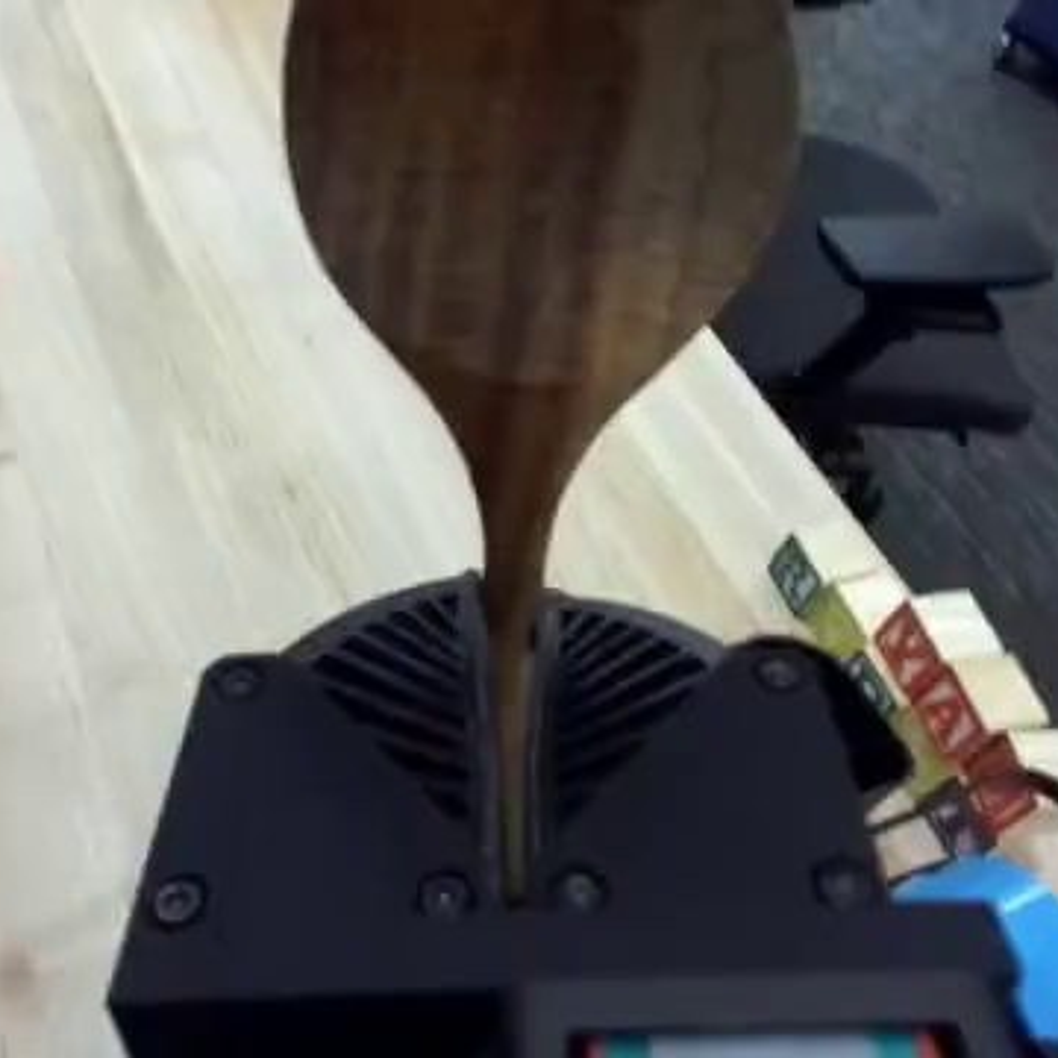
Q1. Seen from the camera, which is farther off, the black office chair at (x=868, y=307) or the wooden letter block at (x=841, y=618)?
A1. the black office chair

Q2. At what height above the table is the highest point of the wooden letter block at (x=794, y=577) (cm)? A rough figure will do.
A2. 2 centimeters

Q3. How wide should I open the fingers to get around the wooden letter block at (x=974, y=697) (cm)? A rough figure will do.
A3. 3 centimeters

